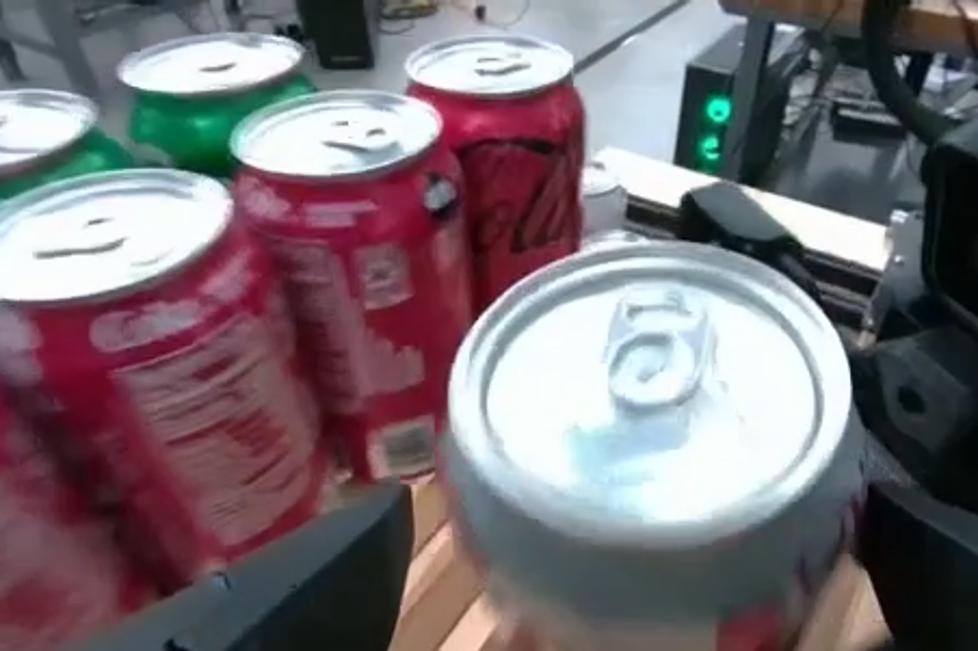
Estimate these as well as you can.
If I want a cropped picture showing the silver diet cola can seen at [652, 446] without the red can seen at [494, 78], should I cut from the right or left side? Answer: left
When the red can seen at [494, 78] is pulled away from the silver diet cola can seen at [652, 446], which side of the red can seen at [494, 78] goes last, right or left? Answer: right
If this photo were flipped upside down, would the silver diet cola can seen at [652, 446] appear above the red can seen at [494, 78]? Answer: yes
